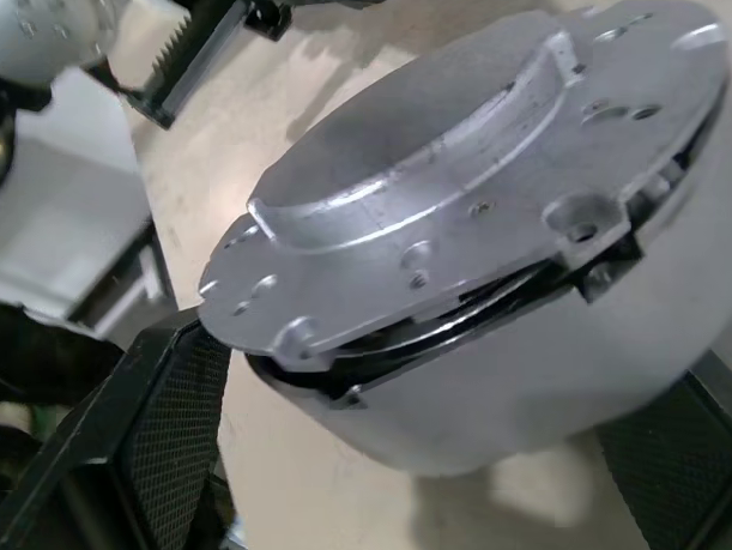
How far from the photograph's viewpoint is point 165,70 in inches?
5.46

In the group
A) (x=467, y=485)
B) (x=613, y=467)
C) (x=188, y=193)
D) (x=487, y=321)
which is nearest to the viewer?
(x=487, y=321)

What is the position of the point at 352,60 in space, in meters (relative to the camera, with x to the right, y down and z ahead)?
(-0.006, -0.093, 0.205)

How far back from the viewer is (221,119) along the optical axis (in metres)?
0.26

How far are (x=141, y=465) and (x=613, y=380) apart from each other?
6.3 cm

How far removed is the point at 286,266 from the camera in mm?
73

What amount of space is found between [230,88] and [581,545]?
0.878 feet

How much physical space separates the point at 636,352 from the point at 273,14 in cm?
13.6

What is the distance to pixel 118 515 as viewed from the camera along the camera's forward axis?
0.06 m

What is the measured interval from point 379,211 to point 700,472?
0.177ft

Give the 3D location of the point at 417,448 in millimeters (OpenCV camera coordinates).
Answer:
(7, 25, 68)

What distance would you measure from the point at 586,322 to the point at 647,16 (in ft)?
0.16

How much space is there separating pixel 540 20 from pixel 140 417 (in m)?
0.09

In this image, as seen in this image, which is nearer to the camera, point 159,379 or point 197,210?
point 159,379

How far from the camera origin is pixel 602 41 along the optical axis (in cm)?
7.0

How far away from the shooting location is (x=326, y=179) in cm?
7.5

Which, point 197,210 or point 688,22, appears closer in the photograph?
point 688,22

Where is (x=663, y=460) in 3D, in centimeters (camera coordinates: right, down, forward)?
(4.2, 2.6, 6.6)

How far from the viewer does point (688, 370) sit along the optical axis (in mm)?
65

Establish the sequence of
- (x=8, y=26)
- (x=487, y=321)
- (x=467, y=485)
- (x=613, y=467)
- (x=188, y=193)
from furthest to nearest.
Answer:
(x=188, y=193) > (x=8, y=26) > (x=467, y=485) > (x=613, y=467) > (x=487, y=321)

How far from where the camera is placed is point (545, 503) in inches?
3.73

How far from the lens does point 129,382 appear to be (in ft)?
0.21

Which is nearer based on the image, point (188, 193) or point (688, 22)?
point (688, 22)
